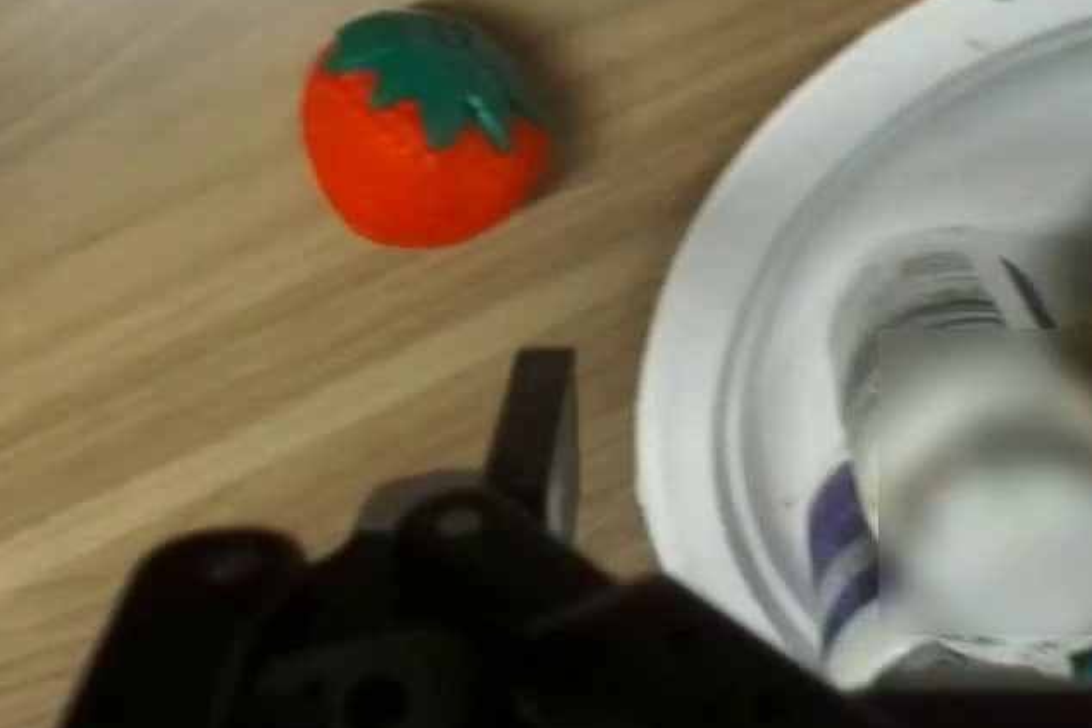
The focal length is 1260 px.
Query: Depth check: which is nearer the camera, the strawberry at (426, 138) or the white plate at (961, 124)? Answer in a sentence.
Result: Of the strawberry at (426, 138) and the white plate at (961, 124), the camera is closer to the strawberry.
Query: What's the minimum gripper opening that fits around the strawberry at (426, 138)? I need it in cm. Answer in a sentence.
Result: The strawberry at (426, 138) is approximately 4.1cm in width.
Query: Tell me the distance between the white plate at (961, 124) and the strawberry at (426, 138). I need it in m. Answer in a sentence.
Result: The real-world distance between the white plate at (961, 124) and the strawberry at (426, 138) is approximately 0.108m.
